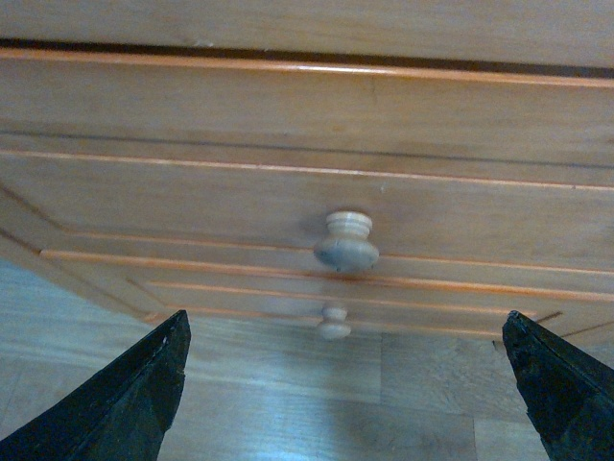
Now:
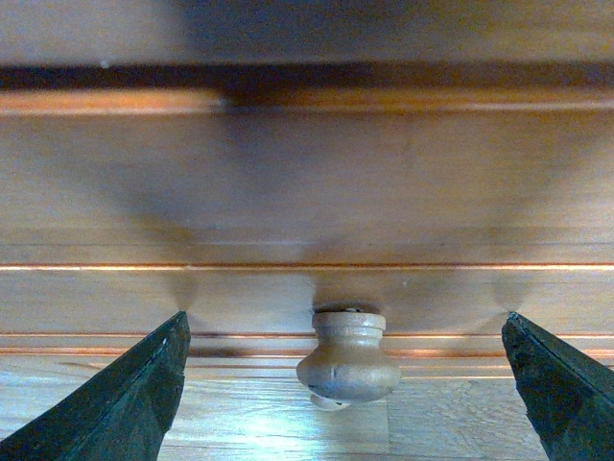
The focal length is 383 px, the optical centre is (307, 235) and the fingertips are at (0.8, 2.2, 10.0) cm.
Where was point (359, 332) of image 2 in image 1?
[353, 226]
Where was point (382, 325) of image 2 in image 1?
[369, 223]
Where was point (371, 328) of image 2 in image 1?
[361, 224]
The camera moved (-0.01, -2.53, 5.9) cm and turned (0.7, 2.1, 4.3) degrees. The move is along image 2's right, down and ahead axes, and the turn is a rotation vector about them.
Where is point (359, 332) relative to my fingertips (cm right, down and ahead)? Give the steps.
In image 1: (353, 226)
Lens distortion: small
Corrected for the turn = (353, 226) rotated by (-0.7, -2.1, -4.3) degrees = (338, 228)
Disparity in y = 228 - 332 = -104 px
Pixels from centre = 228 - 235 = -7 px
Depth = (focal length * move down - pixels from centre * move ahead) / disparity = (383 * (-2.53) - (-7) * 5.9) / (-104) = (-968.99 - (-41.3)) / (-104) = -927.69 / (-104) = 8.9 cm
Right of the camera = (x - centre x) * depth / focal length = (359 - 307) * 8.9 / 383 = 1.2 cm
Down from the camera = (y - centre y) * depth / focal length = (332 - 235) * 8.9 / 383 = 2.3 cm
Offset = (right, down, depth) - fingertips = (1.2, 2.3, 8.9) - (0.8, 2.2, 10.0) = (0.4, 0.1, -1.1) cm
Between the fingers? yes
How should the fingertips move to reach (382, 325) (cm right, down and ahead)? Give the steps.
In image 1: (369, 223)
Lens distortion: small
Corrected for the turn = (369, 223) rotated by (-0.7, -2.1, -4.3) degrees = (354, 224)
Disparity in y = 224 - 325 = -101 px
Pixels from centre = 224 - 235 = -11 px
Depth = (focal length * move down - pixels from centre * move ahead) / disparity = (383 * (-2.53) - (-11) * 5.9) / (-101) = (-968.99 - (-64.9)) / (-101) = -904.09 / (-101) = 9.0 cm
Right of the camera = (x - centre x) * depth / focal length = (382 - 307) * 9.0 / 383 = 1.8 cm
Down from the camera = (y - centre y) * depth / focal length = (325 - 235) * 9.0 / 383 = 2.1 cm
Offset = (right, down, depth) - fingertips = (1.8, 2.1, 9.0) - (0.8, 2.2, 10.0) = (1.0, -0.1, -1.0) cm
Between the fingers? yes
